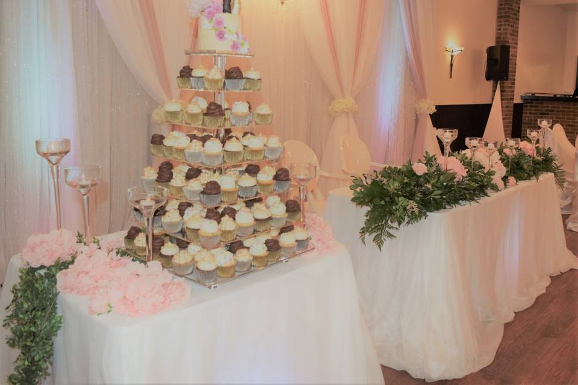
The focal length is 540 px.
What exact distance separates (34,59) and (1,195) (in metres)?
0.93

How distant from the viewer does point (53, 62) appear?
3695mm

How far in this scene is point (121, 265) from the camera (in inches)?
73.2

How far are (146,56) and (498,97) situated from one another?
6135 millimetres

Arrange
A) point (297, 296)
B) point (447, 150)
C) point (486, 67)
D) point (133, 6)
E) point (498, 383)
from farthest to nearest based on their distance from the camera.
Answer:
point (486, 67), point (133, 6), point (447, 150), point (498, 383), point (297, 296)

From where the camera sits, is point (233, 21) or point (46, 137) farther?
point (46, 137)

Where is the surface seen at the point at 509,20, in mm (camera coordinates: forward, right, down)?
(9633, 3904, -3041)

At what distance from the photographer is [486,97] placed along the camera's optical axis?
32.1 feet

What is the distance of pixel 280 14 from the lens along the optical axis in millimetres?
5219

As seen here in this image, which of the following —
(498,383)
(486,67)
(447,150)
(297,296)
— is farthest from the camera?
(486,67)

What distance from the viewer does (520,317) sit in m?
3.60

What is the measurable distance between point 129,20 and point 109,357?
9.91ft

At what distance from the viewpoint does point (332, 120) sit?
6055 mm

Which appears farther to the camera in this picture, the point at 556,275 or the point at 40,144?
the point at 556,275

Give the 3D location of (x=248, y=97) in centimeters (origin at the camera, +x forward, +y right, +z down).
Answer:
(514, -38, -90)

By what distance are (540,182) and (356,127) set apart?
2496 mm

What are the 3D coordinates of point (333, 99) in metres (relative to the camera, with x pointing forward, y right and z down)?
(5.99, 0.49, -1.02)

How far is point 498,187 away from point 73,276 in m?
2.67

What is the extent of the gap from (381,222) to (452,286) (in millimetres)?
493

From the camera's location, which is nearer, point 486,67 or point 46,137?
point 46,137

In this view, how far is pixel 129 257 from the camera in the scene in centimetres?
194

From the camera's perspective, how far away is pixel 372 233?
10.2ft

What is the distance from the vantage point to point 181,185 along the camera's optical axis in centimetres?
197
